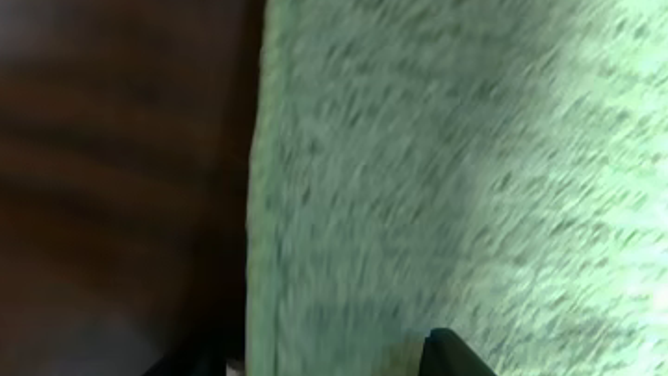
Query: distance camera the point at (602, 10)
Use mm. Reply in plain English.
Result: The point at (602, 10) is at a depth of 98 millimetres.
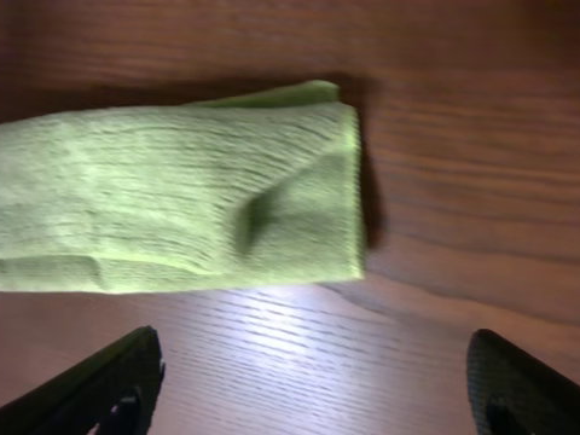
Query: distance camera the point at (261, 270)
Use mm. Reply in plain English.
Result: The point at (261, 270) is at a depth of 194 millimetres.
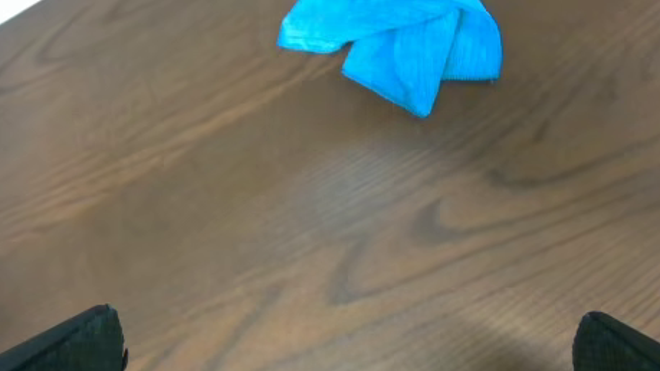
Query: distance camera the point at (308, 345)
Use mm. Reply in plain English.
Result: The point at (308, 345) is at a depth of 399 millimetres.
